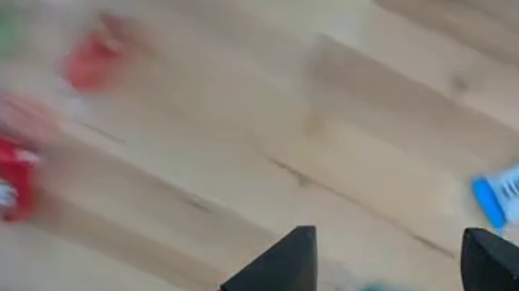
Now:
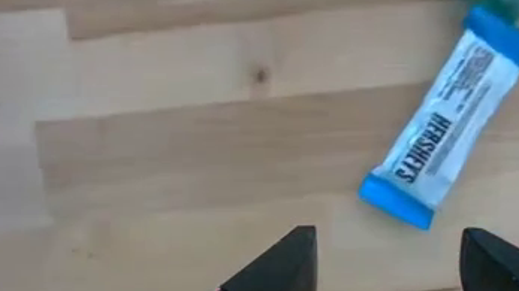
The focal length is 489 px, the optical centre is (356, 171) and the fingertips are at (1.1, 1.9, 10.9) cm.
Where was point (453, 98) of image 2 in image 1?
out of view
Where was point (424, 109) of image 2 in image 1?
out of view
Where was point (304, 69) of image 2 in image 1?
[487, 97]
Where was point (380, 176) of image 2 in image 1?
[491, 185]
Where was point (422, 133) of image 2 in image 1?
out of view
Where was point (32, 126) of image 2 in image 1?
[318, 35]
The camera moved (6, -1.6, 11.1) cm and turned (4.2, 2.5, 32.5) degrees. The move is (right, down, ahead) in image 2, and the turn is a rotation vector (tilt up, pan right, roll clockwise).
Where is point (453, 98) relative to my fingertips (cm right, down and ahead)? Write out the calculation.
Same point in image 1: out of view, so can't triangulate
Depth ≈ 19.9 cm
Right of the camera = (x − centre x) × depth / focal length = (453 − 356) × 19.9 / 489 = 3.9 cm
Down from the camera = (y − centre y) × depth / focal length = (98 − 171) × 19.9 / 489 = -3.0 cm
Offset = (right, down, depth) − fingertips = (3.9, -3.0, 19.9) − (1.1, 1.9, 10.9) = (2.8, -4.9, 9.0) cm
If I closed now, would that point be between the fingertips? no
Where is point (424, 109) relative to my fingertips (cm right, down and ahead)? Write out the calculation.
Same point in image 1: out of view, so can't triangulate
Depth ≈ 20.0 cm
Right of the camera = (x − centre x) × depth / focal length = (424 − 356) × 20.0 / 489 = 2.8 cm
Down from the camera = (y − centre y) × depth / focal length = (109 − 171) × 20.0 / 489 = -2.5 cm
Offset = (right, down, depth) − fingertips = (2.8, -2.5, 20.0) − (1.1, 1.9, 10.9) = (1.7, -4.4, 9.1) cm
If I closed now, would that point be between the fingertips? no
